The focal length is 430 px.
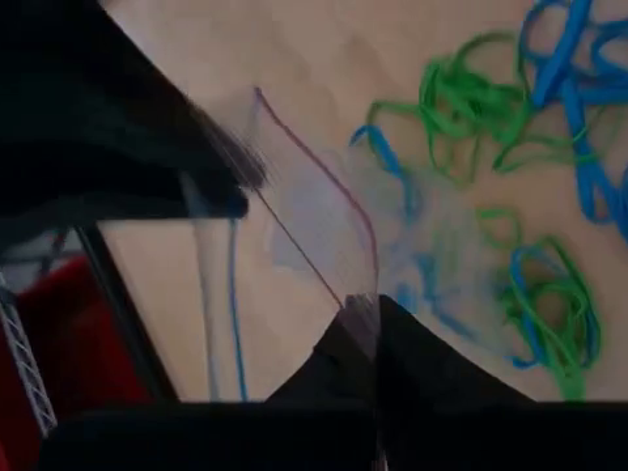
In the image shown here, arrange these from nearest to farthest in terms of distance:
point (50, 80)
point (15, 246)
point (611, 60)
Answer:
point (50, 80) < point (15, 246) < point (611, 60)

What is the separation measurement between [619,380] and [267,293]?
0.258 meters

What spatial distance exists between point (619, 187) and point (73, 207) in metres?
0.246

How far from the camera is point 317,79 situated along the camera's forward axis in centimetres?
32.1

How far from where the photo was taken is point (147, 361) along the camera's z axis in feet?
1.547

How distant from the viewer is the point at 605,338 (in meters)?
0.221

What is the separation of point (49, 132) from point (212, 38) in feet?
1.009

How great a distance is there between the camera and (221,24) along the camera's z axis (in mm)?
376

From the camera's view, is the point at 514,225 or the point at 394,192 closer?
the point at 514,225

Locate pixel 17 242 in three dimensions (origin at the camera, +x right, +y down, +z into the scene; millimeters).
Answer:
(-86, 2, 128)

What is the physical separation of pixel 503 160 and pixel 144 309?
40.8 centimetres

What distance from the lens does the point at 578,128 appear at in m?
0.217

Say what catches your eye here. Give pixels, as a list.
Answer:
- green bands (466, 106)

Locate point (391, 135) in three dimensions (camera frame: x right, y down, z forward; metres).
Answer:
(0.054, -0.068, 0.288)

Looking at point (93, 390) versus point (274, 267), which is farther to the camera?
point (93, 390)

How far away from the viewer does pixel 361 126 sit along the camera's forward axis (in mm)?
302

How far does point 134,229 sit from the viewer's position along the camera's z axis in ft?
1.594

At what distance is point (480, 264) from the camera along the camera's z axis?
0.259 m
